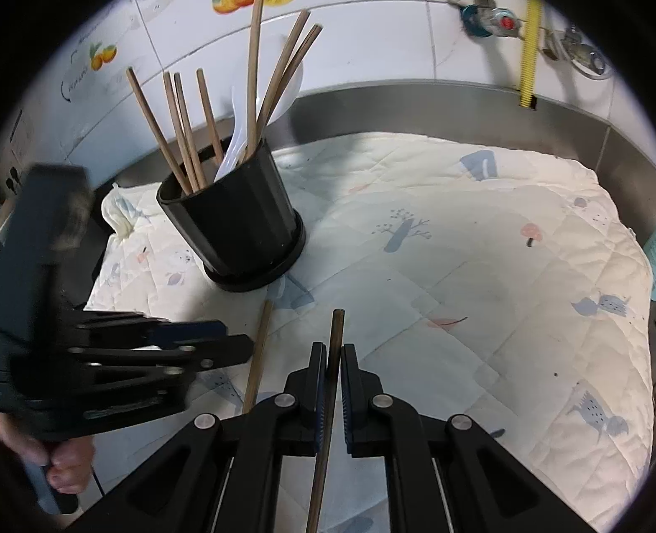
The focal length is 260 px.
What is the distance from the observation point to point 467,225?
22.0cm

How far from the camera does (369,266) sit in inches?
8.60

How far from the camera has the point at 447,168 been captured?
25.5 centimetres

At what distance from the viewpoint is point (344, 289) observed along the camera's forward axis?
210 millimetres

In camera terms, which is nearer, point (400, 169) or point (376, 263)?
point (376, 263)

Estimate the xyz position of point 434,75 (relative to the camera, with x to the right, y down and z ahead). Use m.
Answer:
(0.124, -0.230, 0.222)

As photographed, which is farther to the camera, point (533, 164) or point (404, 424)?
point (533, 164)

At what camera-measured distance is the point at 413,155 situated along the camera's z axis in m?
0.26

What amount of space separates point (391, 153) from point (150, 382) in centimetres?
29.8

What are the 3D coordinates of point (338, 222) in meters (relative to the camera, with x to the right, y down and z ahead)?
(0.010, -0.045, 0.260)

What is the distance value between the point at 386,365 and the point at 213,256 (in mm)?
160

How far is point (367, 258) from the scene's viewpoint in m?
0.23

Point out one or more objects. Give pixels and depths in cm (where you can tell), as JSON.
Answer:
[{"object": "yellow hose", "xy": [528, 47]}, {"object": "dark chopstick", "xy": [332, 369], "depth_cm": 11.3}]

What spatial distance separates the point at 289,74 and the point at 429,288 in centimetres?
19.8

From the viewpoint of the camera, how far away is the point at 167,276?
0.27 m

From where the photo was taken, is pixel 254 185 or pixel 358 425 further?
pixel 254 185

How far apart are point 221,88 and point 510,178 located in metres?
0.37

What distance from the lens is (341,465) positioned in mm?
126
